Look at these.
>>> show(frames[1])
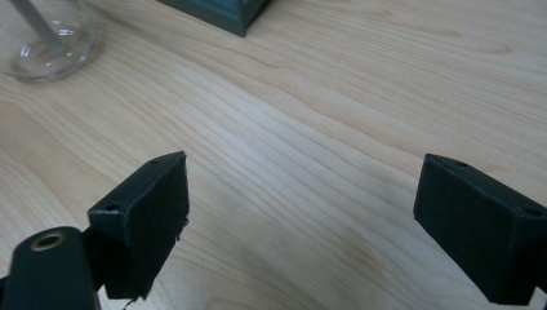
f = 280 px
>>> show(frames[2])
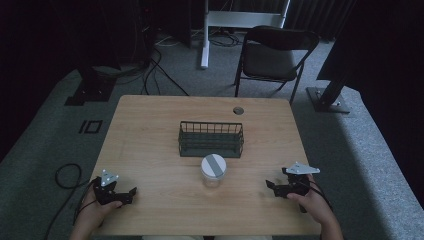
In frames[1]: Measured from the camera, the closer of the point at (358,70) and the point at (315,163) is the point at (315,163).
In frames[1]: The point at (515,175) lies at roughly 138mm from the camera.
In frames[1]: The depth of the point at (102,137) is 163mm.
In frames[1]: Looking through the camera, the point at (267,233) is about 129mm away.
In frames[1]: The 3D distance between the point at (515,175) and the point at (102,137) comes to 223mm.
